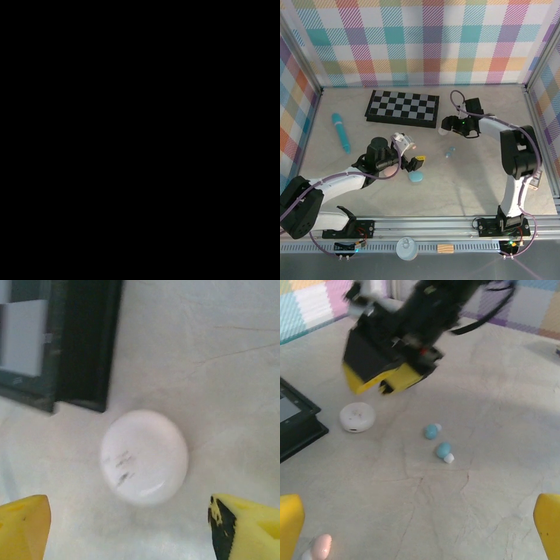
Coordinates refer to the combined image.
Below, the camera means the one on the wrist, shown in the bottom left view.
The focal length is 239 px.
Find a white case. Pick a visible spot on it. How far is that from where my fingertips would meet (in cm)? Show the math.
Where the fingertips would meet: pixel (128, 506), depth ≈ 9.3 cm
White case: pixel (144, 457), depth ≈ 11.5 cm
Forward = object depth - fingertip depth = 11.5 - 9.3 = 2.2 cm
Right of the fingertips ≈ 0.8 cm
Down from the fingertips ≈ -1.6 cm
Straight-line distance = √(forward² + right² + down²) = √(2.2² + 0.8² + (-1.6)²) = 2.8 cm
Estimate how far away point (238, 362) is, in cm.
10.8
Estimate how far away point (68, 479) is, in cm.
18.3
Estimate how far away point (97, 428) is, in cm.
16.2
